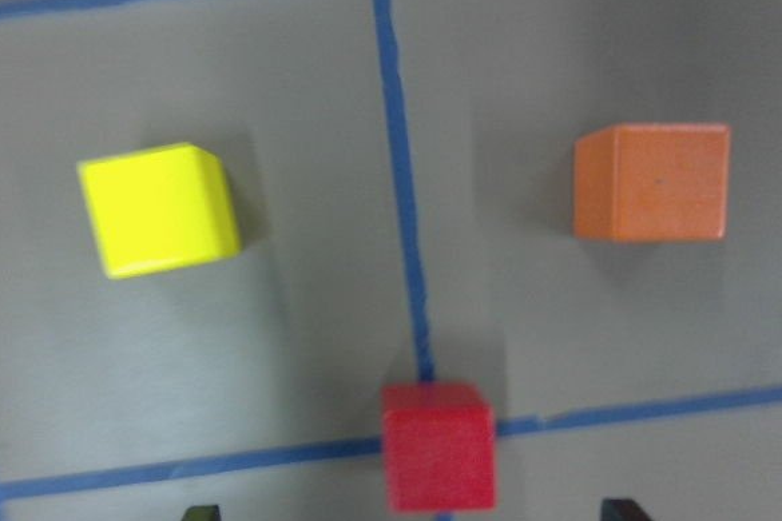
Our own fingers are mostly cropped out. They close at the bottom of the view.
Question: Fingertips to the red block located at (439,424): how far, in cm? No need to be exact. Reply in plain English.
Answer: 13 cm from the fingertips.

